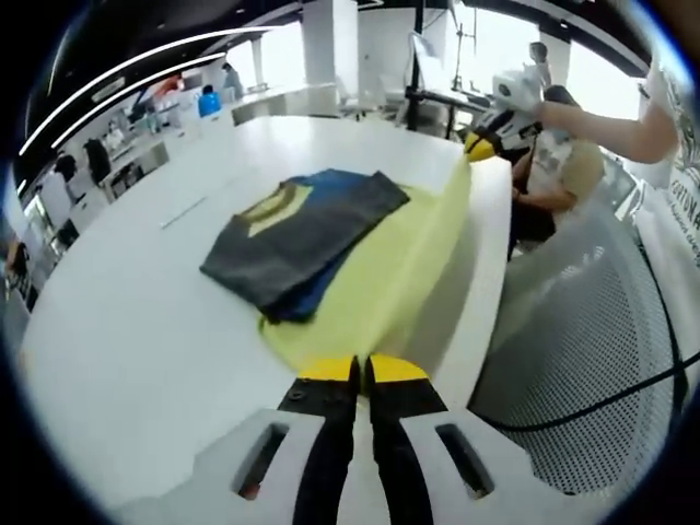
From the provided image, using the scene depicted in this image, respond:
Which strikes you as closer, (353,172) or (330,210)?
(330,210)

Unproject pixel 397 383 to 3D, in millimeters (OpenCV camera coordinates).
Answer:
(15, 51, 83)

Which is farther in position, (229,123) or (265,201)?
(229,123)

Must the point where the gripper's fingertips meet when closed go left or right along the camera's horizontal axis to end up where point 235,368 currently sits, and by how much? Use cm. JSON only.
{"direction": "left", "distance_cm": 12.6}

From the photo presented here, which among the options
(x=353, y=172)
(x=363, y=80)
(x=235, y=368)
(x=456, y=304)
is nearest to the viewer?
(x=235, y=368)

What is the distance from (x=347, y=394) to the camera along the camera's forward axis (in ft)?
0.246

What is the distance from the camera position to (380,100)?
327.6 cm

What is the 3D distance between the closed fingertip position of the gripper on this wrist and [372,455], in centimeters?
12.0

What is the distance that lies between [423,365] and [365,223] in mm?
208

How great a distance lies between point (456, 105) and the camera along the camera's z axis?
629 millimetres

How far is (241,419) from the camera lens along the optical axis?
161mm

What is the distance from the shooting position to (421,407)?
6.5 cm

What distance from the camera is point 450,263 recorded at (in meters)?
0.289

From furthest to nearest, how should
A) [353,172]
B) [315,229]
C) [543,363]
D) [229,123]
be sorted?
[229,123]
[353,172]
[315,229]
[543,363]

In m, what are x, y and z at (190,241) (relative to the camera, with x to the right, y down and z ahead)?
(-0.290, -0.028, 0.320)

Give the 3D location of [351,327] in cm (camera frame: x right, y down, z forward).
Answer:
(-0.8, 7.2, 23.3)

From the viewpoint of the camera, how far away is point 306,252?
293mm

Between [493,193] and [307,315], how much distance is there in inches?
16.76

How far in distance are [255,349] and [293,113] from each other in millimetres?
3252

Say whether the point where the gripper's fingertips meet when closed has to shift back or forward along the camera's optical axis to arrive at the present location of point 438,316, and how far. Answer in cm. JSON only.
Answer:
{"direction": "forward", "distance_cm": 11.3}

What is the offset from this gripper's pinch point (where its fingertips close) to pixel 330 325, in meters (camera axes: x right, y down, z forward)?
(-0.028, 0.020, 0.109)

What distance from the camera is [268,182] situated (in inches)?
17.31

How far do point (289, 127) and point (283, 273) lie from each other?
0.722m

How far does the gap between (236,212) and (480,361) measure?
0.427 meters

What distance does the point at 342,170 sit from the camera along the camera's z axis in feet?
1.517

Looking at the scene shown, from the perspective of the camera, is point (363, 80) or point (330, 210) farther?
point (363, 80)

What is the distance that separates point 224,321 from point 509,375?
0.305m
